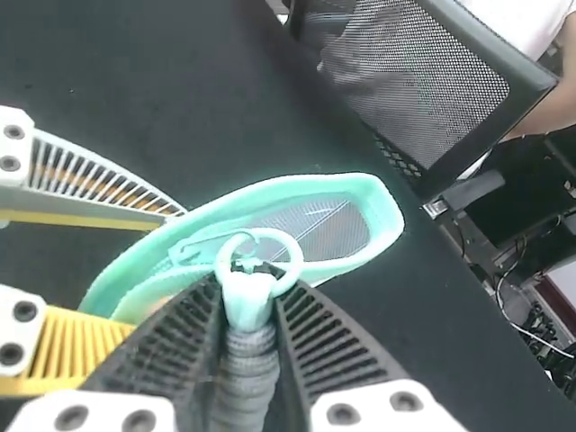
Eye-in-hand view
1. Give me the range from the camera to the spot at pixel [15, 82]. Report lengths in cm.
~38.8 centimetres
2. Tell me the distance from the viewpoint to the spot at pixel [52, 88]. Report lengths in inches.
~15.7 inches
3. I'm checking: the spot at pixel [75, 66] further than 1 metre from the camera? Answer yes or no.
No
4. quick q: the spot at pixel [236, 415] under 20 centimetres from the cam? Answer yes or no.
Yes
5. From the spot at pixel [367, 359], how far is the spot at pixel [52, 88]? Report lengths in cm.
~42.2 centimetres
